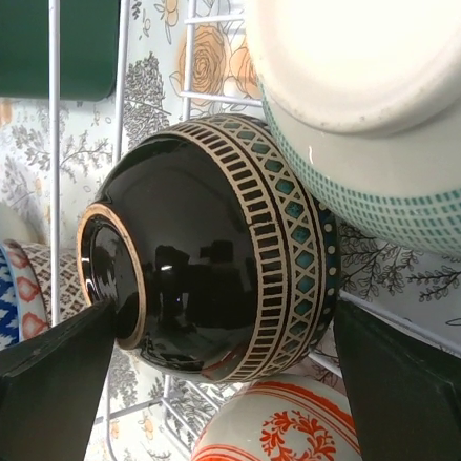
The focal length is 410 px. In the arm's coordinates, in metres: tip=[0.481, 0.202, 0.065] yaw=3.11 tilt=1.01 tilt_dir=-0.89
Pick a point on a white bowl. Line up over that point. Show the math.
White bowl: pixel (454, 173)
Going straight down, the gripper lands at: (225, 309)
Offset right in the image: about 0.080 m
Offset up in the image: about 0.047 m
Image right, in the arm's axes = (cos(yaw), sin(yaw)) = (cos(3.11), sin(3.11)) = (-1.000, 0.032)
Image up, in the arm's axes = (-sin(yaw), cos(yaw)) = (-0.032, -1.000)
Move = offset right * image right + offset up * image up = 0.080 * (-1.000, 0.032) + 0.047 * (-0.032, -1.000) = (-0.082, -0.044) m
New position = tip + move = (0.481, 0.202) + (-0.082, -0.044) = (0.399, 0.158) m
Distance to move = sqrt((-0.082)^2 + (-0.044)^2) = 0.093 m
Lined up before moving (within 0.02 m)? 0.093 >= 0.02, so no
